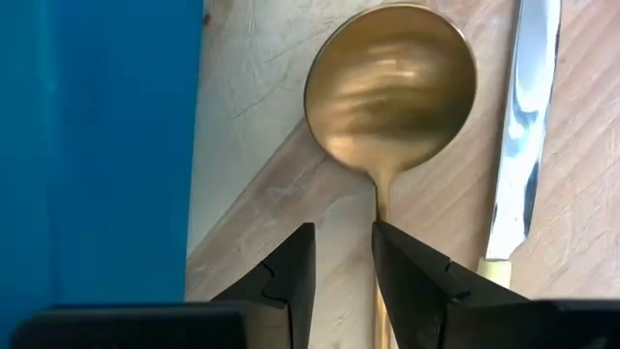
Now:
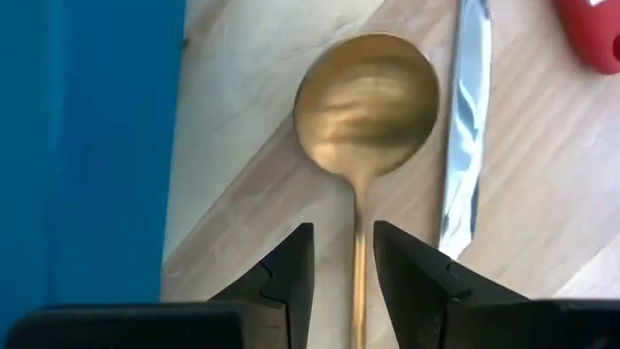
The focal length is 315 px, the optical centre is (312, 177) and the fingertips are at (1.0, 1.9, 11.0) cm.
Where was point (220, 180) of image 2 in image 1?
[245, 171]
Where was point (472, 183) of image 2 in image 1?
[526, 171]
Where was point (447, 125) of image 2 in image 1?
[502, 109]
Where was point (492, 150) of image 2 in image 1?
[555, 136]
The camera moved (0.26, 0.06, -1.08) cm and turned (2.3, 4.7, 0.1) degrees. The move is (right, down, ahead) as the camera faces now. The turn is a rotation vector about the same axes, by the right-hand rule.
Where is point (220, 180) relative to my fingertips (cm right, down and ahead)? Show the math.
Same point in image 1: (245, 171)
Lens distortion: small
Without the rotation = (245, 171) rotated by (-2.3, -4.7, -0.1) degrees = (217, 184)
Shift in y = 184 - 180 = 4 px, too small to triangulate
Depth ~ 11.6 cm
Right of the camera = (x - centre x) * depth / focal length = (220 - 312) * 11.6 / 315 = -3.4 cm
Down from the camera = (y - centre y) * depth / focal length = (180 - 177) * 11.6 / 315 = 0.1 cm
From the fingertips = (right, down, depth) - fingertips = (-3.4, 0.1, 11.6) - (1.0, 1.9, 11.0) = (-4.4, -1.8, 0.6) cm
Between the fingers? maybe
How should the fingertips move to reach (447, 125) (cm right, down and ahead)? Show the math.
Same point in image 1: (502, 109)
Lens distortion: small
Without the rotation = (502, 109) rotated by (-2.3, -4.7, -0.1) degrees = (467, 125)
Shift in x = 467 - 447 = 20 px
Pixels from centre = 467 - 312 = 155 px
Depth = (focal length * move right - pixels from centre * move ahead) / shift = (315 * 0.26 - 155 * (-1.08)) / 20 = (81.9 - (-167.4)) / 20 = 249.3 / 20 = 12.5 cm
Right of the camera = (x - centre x) * depth / focal length = (447 - 312) * 12.5 / 315 = 5.4 cm
Down from the camera = (y - centre y) * depth / focal length = (125 - 177) * 12.5 / 315 = -2.1 cm
From the fingertips = (right, down, depth) - fingertips = (5.4, -2.1, 12.5) - (1.0, 1.9, 11.0) = (4.4, -4.0, 1.5) cm
Between the fingers? no
